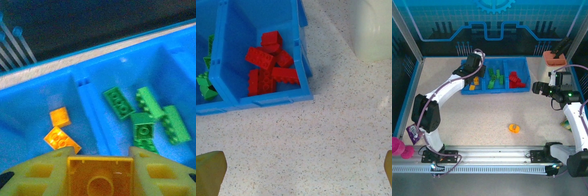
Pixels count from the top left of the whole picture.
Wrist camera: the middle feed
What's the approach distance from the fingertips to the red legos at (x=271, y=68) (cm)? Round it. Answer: 26 centimetres
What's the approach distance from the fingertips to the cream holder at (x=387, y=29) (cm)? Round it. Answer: 18 centimetres
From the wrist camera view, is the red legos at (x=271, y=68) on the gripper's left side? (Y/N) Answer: Y
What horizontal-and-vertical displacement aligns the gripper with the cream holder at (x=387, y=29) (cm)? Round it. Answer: 12 centimetres right, then 6 centimetres up
